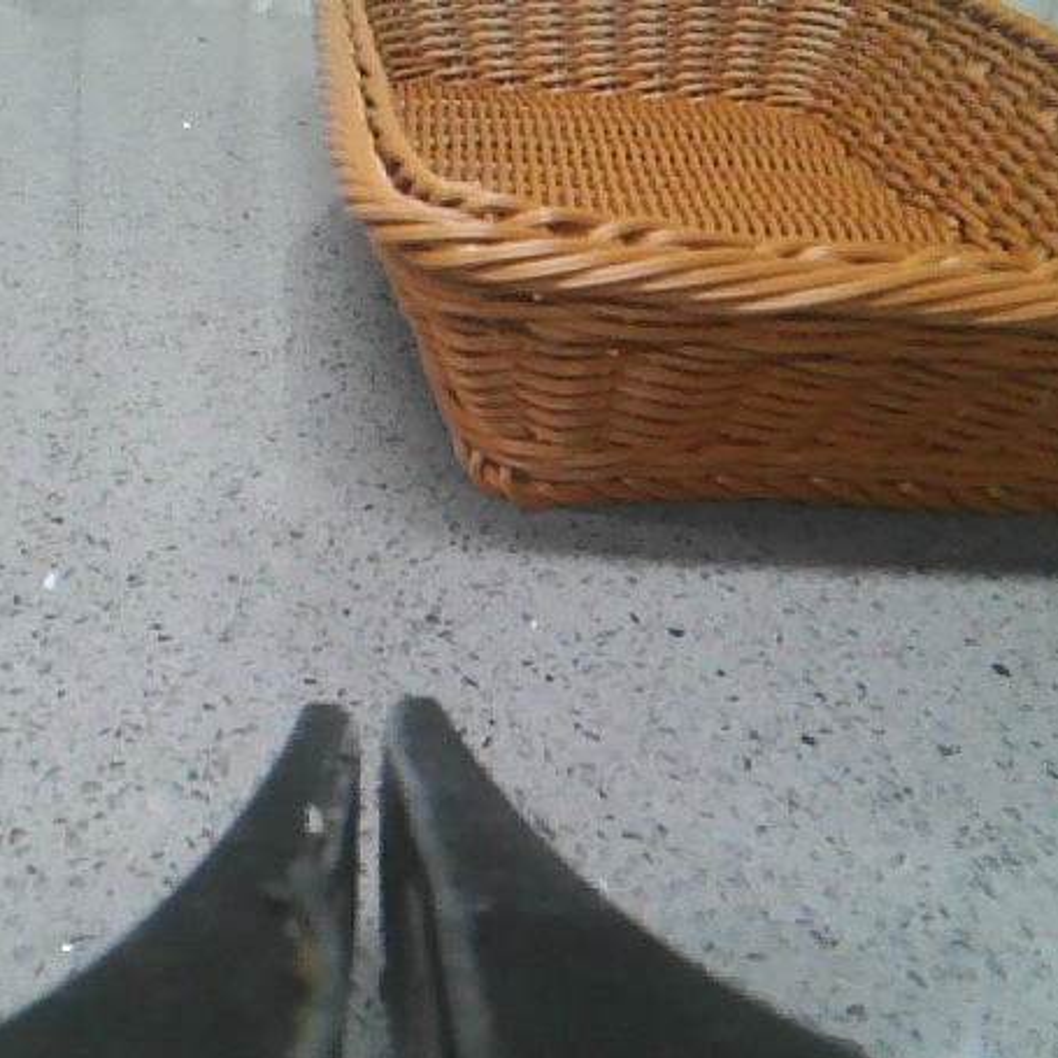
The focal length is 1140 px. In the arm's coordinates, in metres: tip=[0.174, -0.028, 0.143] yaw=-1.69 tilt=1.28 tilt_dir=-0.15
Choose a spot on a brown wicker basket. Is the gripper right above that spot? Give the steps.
Brown wicker basket: pixel (740, 349)
Where the gripper would land: (321, 1041)
Offset right in the picture ≈ 0.062 m
Offset up in the picture ≈ 0.097 m
Picture right, in the arm's axes = (cos(yaw), sin(yaw)) = (cos(-1.69), sin(-1.69)) = (-0.119, -0.993)
Picture up, in the arm's axes = (-sin(yaw), cos(yaw)) = (0.993, -0.119)
Move = offset right * picture right + offset up * picture up = 0.062 * (-0.119, -0.993) + 0.097 * (0.993, -0.119) = (0.089, -0.073) m
Target = tip + move = (0.174, -0.028) + (0.089, -0.073) = (0.263, -0.101) m
Length of the move = sqrt(0.089^2 + (-0.073)^2) = 0.115 m
Lined up (within 0.02 m)? 0.115 >= 0.02, so no
